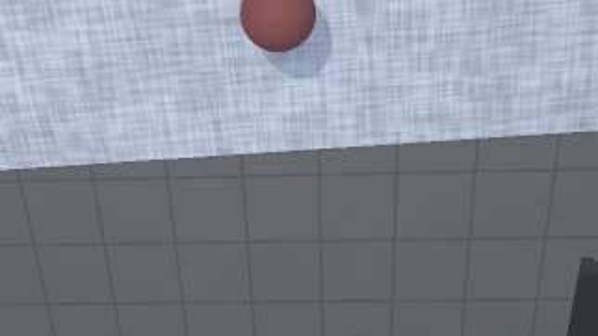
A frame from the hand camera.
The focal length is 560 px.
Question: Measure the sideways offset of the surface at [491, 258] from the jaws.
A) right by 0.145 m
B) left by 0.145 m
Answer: A

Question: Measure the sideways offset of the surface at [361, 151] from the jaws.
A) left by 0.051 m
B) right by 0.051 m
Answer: B

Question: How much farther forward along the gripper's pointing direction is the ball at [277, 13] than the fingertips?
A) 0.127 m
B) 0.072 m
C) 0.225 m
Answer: C

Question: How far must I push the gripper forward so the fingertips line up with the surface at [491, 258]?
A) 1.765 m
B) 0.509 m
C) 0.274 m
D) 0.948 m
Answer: C

